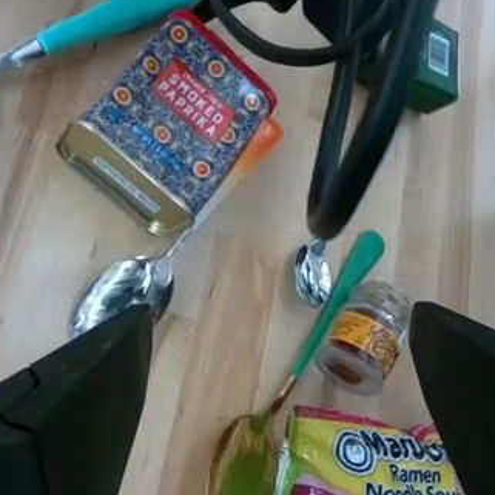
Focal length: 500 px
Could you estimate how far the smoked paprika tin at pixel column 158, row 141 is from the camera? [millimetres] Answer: It's about 210 millimetres away.
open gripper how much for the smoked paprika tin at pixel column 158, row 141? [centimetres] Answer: Maybe 5.9 centimetres.
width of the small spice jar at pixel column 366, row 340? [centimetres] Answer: roughly 3.7 centimetres
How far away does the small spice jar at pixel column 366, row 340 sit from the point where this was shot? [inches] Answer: 10.3 inches or so.
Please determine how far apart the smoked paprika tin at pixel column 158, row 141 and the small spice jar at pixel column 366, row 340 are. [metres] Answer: It comes to 0.147 metres.
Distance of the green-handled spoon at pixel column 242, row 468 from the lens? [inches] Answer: Looks like 9.3 inches.
